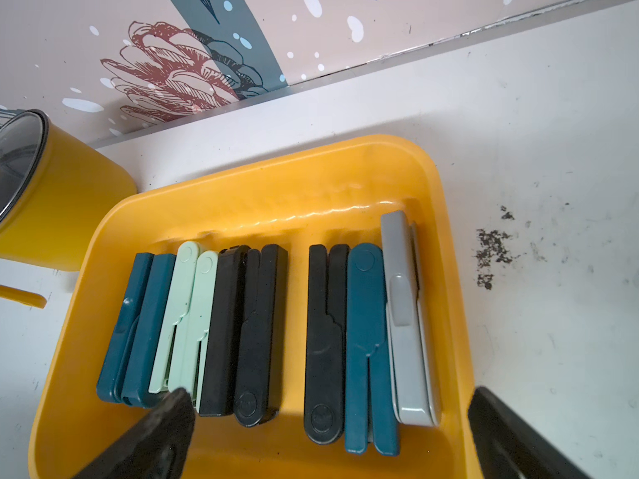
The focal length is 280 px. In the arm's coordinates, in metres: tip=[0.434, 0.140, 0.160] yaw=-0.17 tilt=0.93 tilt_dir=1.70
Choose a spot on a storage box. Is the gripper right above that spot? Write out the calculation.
Storage box: pixel (280, 182)
Going straight down, the gripper lands at: (391, 388)
Offset right in the picture ≈ -0.084 m
Offset up in the picture ≈ 0.157 m
Picture right, in the arm's axes = (cos(yaw), sin(yaw)) = (cos(-0.17), sin(-0.17)) = (0.986, -0.169)
Picture up, in the arm's axes = (-sin(yaw), cos(yaw)) = (0.169, 0.986)
Move = offset right × picture right + offset up × picture up = -0.084 × (0.986, -0.169) + 0.157 × (0.169, 0.986) = (-0.056, 0.169) m
Goal = tip + move = (0.434, 0.140) + (-0.056, 0.169) = (0.378, 0.309) m
Distance to move = √((-0.056)² + 0.169²) = 0.178 m
Lined up (within 0.02 m)? 0.178 ≥ 0.02, so no
